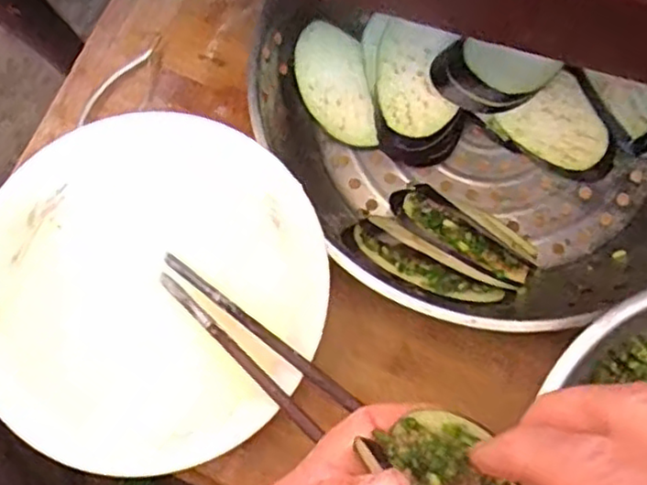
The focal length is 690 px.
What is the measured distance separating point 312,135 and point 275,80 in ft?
0.142

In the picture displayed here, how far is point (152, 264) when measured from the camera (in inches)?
15.81

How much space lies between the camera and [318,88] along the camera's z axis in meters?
0.453

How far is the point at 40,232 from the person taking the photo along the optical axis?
0.394 metres

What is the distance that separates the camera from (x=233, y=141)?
0.389 m

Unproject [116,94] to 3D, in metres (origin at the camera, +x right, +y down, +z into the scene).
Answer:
(-0.144, -0.103, 0.479)

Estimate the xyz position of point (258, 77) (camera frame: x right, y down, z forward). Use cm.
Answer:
(-3.9, -10.1, 42.1)

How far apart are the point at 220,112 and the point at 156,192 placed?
0.308 feet

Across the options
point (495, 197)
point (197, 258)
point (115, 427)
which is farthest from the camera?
point (495, 197)

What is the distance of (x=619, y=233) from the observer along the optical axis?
43.9cm

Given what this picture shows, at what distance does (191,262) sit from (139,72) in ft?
0.524

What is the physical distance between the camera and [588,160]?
1.447 ft

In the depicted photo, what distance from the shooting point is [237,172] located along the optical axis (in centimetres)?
39.2

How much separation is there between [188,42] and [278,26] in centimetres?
7.4

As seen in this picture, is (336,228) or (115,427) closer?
(115,427)

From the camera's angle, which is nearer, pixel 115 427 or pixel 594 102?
pixel 115 427

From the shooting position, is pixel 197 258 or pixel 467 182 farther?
pixel 467 182

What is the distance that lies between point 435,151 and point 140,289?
19.8 cm

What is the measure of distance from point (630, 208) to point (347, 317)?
0.641 ft

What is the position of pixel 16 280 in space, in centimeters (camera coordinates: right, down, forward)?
(-17.1, 2.1, 38.5)

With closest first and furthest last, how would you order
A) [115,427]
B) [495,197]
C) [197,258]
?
[115,427], [197,258], [495,197]

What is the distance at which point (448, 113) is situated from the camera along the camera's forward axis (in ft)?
1.406

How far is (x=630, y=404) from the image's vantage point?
0.633ft
